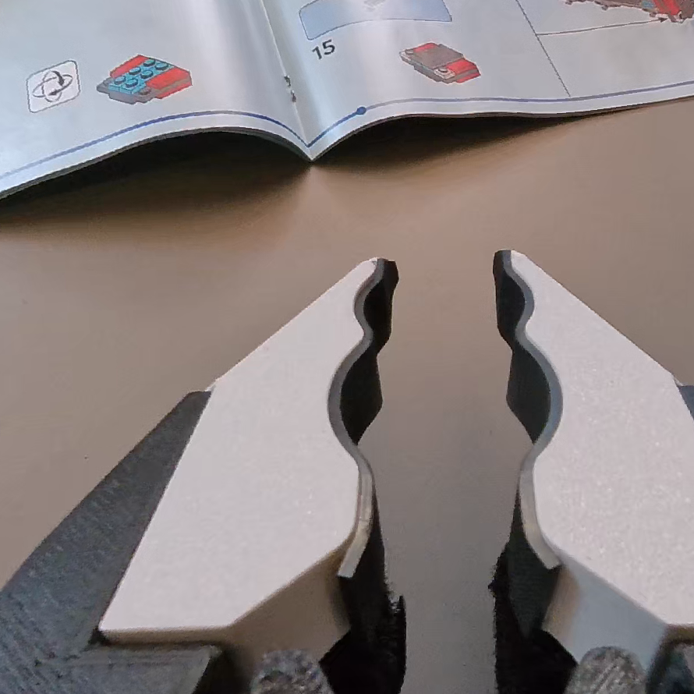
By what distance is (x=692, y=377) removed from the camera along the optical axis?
0.565 ft

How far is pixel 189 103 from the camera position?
0.19 meters

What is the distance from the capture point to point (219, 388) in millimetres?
100

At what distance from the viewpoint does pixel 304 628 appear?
0.232 ft

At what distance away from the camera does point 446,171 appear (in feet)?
0.68

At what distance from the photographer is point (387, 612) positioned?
0.495ft

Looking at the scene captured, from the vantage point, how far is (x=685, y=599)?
0.06 meters
